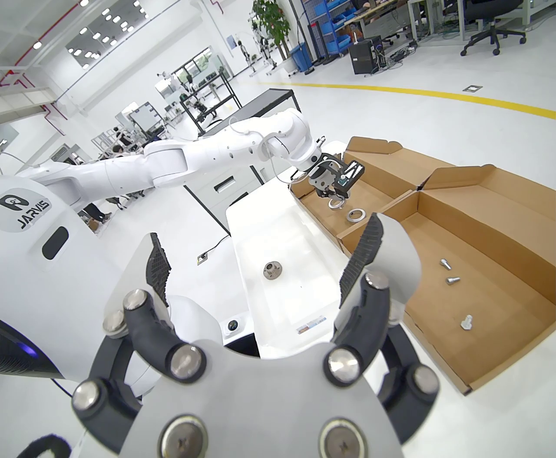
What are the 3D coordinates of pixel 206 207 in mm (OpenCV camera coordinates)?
(-334, -86, 1151)

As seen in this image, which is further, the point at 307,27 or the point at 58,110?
the point at 58,110

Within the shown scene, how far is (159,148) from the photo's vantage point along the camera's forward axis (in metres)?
0.461

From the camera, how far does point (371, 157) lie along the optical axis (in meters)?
0.684

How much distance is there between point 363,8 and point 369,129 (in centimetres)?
272.6

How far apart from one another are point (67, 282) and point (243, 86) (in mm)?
5183

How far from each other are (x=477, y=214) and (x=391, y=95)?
9.318ft

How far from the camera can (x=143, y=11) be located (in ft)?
12.872

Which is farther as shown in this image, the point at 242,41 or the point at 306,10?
the point at 242,41

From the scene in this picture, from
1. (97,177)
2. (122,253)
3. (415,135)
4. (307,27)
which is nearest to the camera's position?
(97,177)

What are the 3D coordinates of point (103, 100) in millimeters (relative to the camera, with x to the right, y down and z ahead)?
(-3759, -2854, 4611)

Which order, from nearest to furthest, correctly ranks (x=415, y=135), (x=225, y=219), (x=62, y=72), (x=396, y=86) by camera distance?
(x=225, y=219), (x=415, y=135), (x=396, y=86), (x=62, y=72)

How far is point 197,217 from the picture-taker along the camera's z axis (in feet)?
9.196

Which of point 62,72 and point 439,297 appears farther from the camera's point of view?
point 62,72

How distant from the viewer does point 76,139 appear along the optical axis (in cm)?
487.7

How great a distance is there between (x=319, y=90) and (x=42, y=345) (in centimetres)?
459.5

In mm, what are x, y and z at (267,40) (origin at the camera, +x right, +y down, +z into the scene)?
(23, -3730, 4044)

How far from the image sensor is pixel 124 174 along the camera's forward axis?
0.457 meters

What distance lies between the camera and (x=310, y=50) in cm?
416.0

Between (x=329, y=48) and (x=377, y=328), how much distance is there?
18.277 ft

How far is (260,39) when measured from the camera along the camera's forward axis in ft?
13.176

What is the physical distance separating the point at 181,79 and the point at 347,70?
351.7cm

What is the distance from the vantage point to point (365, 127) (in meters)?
2.258
